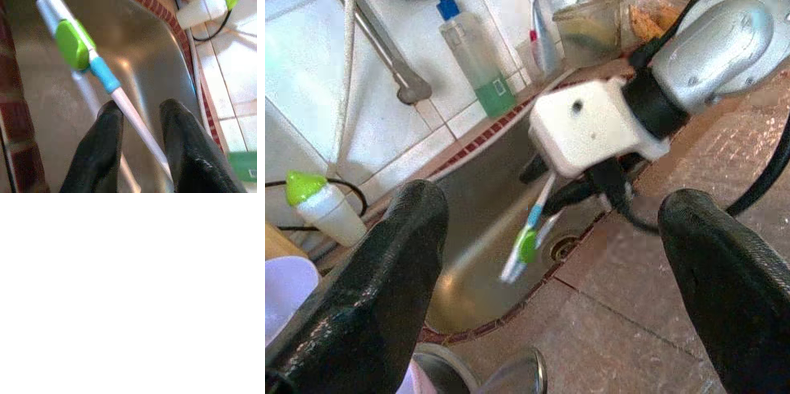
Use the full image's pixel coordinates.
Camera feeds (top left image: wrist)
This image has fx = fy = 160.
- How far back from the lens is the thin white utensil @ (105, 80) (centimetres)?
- About 8.2 cm.
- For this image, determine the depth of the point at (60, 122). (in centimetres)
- Close to 25.6 cm.
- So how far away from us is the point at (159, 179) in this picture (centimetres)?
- Approximately 37.6 cm.
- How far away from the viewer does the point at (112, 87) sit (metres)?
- 0.080 m or so.
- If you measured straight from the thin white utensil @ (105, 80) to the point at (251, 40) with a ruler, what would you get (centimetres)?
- Looks like 39.0 cm.
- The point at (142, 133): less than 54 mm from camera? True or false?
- false
